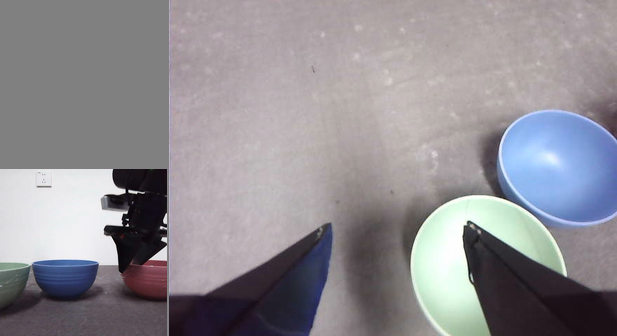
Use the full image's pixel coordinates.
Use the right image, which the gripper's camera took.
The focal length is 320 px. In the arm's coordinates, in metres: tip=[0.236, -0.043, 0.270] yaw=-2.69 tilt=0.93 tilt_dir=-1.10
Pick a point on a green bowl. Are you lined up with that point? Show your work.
Green bowl: pixel (449, 274)
Spot straight below the gripper: (404, 321)
Error right in the image ≈ 0.054 m
Error up in the image ≈ 0.046 m
Image right, in the arm's axes = (cos(yaw), sin(yaw)) = (cos(-2.69), sin(-2.69)) = (-0.900, -0.436)
Image up, in the arm's axes = (-sin(yaw), cos(yaw)) = (0.436, -0.900)
Move = error right · image right + error up · image up = 0.054 · (-0.900, -0.436) + 0.046 · (0.436, -0.900) = (-0.029, -0.065) m
Target = tip + move = (0.236, -0.043) + (-0.029, -0.065) = (0.207, -0.108) m
Distance to move = √((-0.029)² + (-0.065)²) = 0.071 m
Lined up (within 0.02 m)? 0.071 ≥ 0.02, so no
